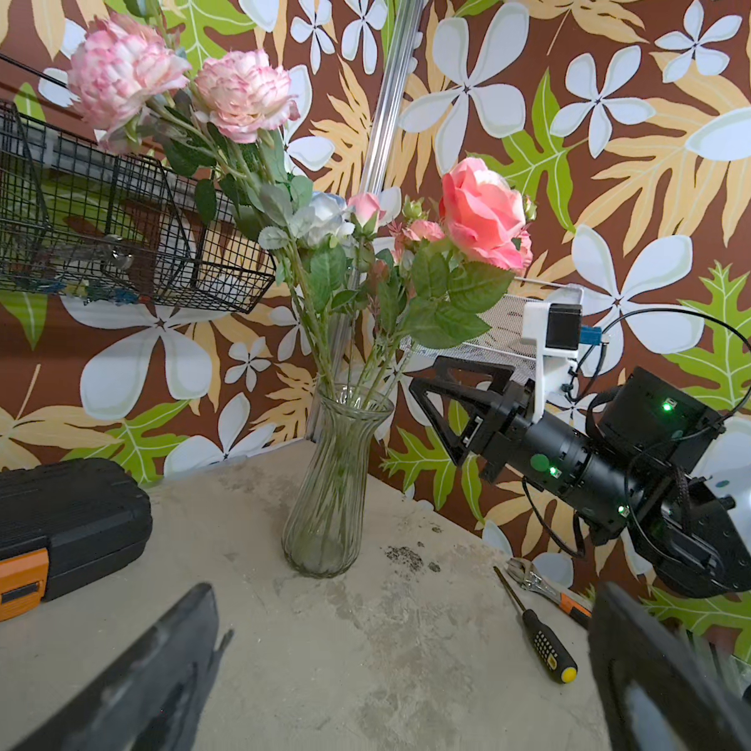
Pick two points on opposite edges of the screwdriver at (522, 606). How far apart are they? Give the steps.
Physical size ~ 18.2 cm
Edge pixels: (496, 566), (570, 681)
Size in the image = sqrt((570 - 496)**2 + (681 - 566)**2) = 137 px
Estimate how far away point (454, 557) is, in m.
0.645
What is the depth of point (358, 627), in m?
0.471
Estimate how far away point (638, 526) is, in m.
0.327
